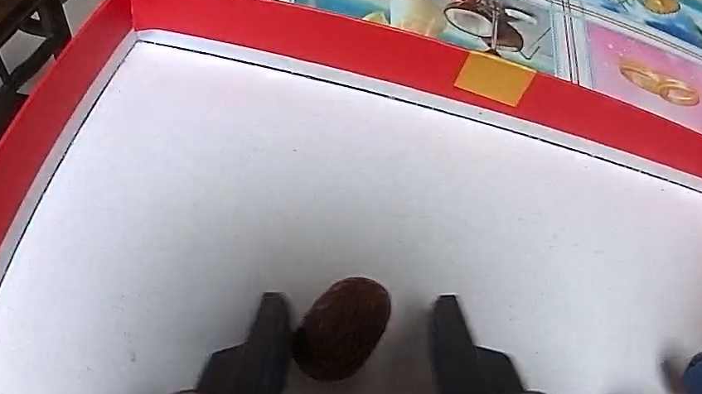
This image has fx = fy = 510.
- To grasp the date near (342, 338), what opening width is needed, in centimetres?
- 1.8 cm.
- Longest side of the date near (342, 338) — how long, in centimetres?
- 2.9 cm.
- depth of the date near (342, 338)
[centimetres]
- 11.3 cm.
